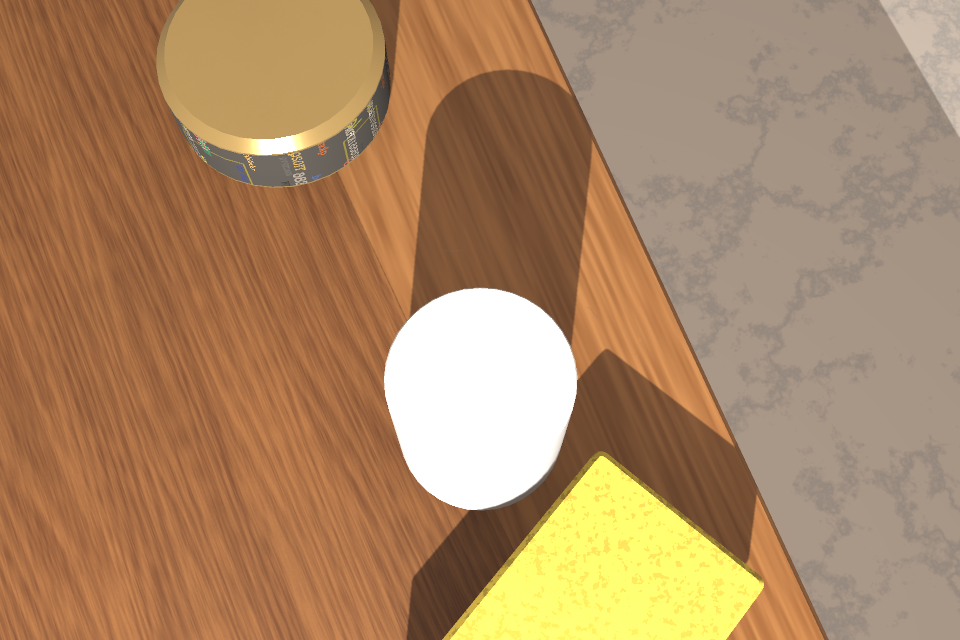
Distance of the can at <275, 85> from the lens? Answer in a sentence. Its depth is about 0.404 metres.
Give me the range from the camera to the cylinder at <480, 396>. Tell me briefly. Depth: 0.332 metres.
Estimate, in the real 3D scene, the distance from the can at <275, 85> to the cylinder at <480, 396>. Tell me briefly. Looks like 0.149 metres.
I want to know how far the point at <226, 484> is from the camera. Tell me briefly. 0.391 metres, roughly.
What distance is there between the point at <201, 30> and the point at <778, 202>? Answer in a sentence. It's about 0.987 metres.
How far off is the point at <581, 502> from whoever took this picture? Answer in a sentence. It's roughly 0.360 metres from the lens.
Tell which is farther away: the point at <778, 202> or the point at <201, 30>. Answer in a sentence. The more distant is the point at <778, 202>.
